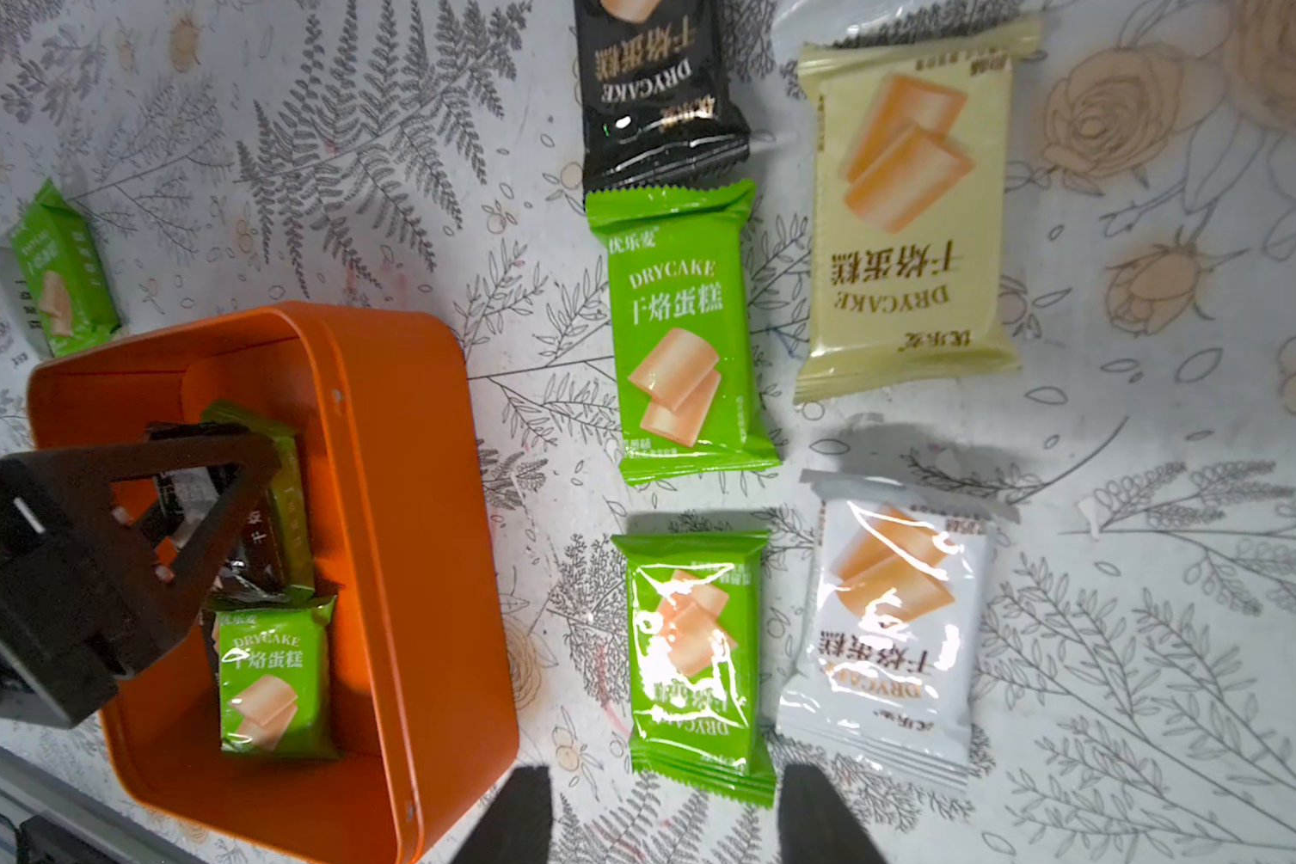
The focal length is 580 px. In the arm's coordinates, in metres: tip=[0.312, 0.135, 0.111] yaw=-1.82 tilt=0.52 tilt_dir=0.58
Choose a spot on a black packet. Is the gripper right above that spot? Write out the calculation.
Black packet: pixel (664, 121)
Going straight down, the gripper lands at: (786, 602)
Offset right in the picture: about -0.033 m
Offset up in the picture: about 0.131 m
Picture right, in the arm's axes = (cos(yaw), sin(yaw)) = (cos(-1.82), sin(-1.82)) = (-0.247, -0.969)
Picture up, in the arm's axes = (-sin(yaw), cos(yaw)) = (0.969, -0.247)
Move = offset right * picture right + offset up * picture up = -0.033 * (-0.247, -0.969) + 0.131 * (0.969, -0.247) = (0.135, 0.000) m
Target = tip + move = (0.312, 0.135) + (0.135, 0.000) = (0.447, 0.135) m
Distance to move = sqrt(0.135^2 + 0.000^2) = 0.135 m
Lined up (within 0.02 m)? 0.135 >= 0.02, so no
